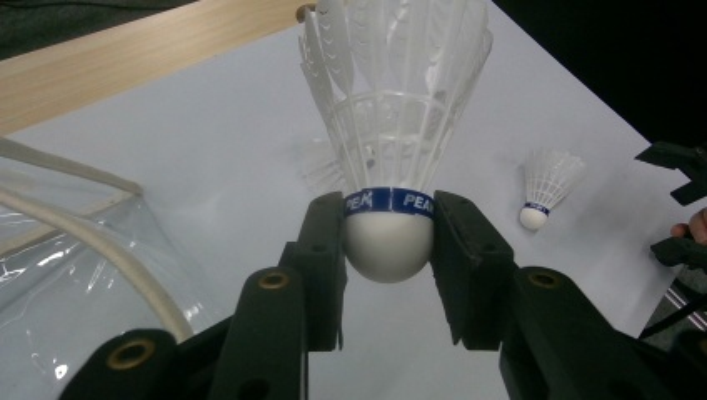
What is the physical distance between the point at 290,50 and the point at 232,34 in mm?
80

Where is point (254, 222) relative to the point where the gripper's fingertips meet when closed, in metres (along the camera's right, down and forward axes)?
(-0.099, 0.013, 0.210)

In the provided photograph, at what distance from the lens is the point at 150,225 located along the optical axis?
0.303m

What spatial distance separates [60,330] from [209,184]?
153 millimetres

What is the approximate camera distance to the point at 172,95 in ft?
1.166

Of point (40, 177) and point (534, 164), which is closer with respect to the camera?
point (40, 177)

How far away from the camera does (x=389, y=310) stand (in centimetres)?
31.8

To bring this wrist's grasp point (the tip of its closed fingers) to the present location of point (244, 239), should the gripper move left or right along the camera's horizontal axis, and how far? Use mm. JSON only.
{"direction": "left", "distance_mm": 106}

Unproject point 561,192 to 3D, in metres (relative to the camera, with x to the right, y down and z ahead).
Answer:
(0.211, -0.008, 0.367)

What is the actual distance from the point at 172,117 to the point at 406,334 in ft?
0.972

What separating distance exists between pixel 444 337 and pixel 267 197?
8.00 inches

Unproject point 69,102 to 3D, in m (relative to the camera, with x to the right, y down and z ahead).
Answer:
(-0.277, -0.095, 0.348)

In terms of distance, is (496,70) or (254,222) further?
(496,70)

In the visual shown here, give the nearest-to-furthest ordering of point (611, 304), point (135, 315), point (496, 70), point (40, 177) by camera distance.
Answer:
point (135, 315), point (40, 177), point (611, 304), point (496, 70)

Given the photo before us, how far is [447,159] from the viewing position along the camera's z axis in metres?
0.399

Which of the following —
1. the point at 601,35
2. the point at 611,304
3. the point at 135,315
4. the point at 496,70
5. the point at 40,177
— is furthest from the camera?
the point at 601,35

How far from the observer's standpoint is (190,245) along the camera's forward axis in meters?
0.304

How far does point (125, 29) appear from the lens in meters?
0.399

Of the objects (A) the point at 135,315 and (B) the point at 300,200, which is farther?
(B) the point at 300,200

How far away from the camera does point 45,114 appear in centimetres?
33.8

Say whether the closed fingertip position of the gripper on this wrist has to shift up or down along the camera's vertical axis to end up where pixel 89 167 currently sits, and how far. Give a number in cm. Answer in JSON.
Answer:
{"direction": "up", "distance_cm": 3.0}

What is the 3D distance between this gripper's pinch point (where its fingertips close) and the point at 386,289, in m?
0.225

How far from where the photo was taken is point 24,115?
333 mm

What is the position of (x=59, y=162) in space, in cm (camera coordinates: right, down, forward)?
(-17.9, -2.3, 21.8)

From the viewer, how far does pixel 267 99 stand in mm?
378

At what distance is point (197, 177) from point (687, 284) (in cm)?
150.0

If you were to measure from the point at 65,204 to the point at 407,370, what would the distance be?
0.314 metres
